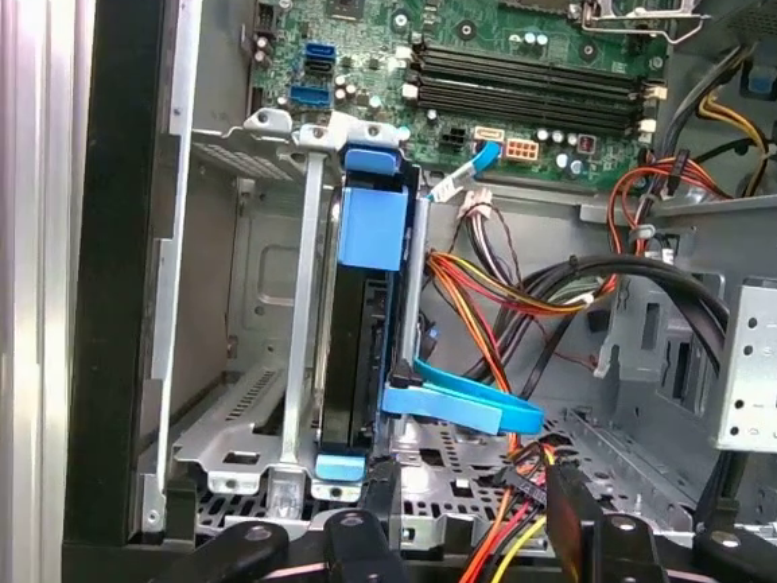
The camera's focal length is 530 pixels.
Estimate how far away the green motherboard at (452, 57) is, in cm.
31.0
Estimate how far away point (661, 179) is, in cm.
32.2
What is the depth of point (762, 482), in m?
0.215
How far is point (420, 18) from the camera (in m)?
0.316
